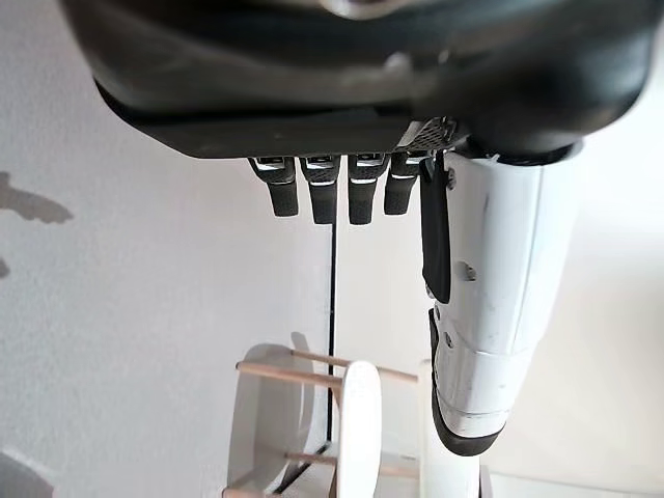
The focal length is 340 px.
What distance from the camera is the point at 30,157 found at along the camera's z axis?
0.525m

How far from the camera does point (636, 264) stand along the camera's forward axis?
1200mm

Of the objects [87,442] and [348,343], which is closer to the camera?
[87,442]

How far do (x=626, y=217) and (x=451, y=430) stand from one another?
1.507 m

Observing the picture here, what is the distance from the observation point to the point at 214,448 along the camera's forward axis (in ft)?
2.912

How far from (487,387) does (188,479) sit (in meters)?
0.977

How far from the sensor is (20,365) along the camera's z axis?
51.2 centimetres

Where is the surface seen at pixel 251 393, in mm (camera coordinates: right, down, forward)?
(-274, 447, 1031)

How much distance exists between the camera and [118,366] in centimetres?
65.4

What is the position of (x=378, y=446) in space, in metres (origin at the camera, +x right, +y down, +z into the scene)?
(0.112, 0.612, 1.038)

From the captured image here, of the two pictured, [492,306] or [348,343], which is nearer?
[492,306]

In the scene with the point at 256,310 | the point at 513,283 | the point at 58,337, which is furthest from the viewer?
the point at 256,310

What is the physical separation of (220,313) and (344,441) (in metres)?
0.451

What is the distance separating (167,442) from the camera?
754 millimetres

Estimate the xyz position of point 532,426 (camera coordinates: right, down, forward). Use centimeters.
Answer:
(71.1, 66.8, 125.8)

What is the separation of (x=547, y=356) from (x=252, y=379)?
1070 mm

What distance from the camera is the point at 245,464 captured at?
1.006 metres

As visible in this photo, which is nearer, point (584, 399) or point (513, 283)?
point (513, 283)

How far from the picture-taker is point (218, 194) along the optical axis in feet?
2.963

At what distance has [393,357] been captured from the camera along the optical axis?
1.504m

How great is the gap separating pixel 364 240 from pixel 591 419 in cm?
109.7

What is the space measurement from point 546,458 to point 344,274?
3.432ft

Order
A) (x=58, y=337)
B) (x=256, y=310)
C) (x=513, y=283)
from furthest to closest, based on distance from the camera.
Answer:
(x=256, y=310) > (x=58, y=337) > (x=513, y=283)
